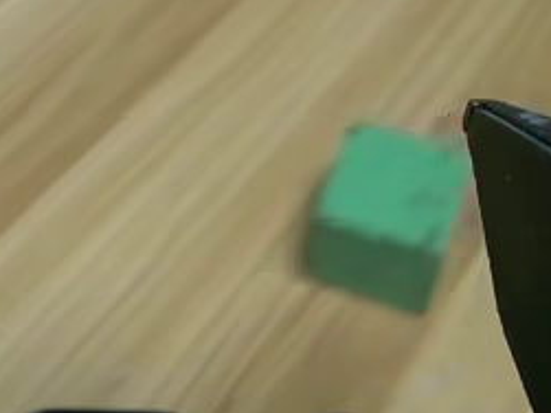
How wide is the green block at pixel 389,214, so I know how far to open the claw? 4.0 cm
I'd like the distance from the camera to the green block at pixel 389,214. 25.1 cm
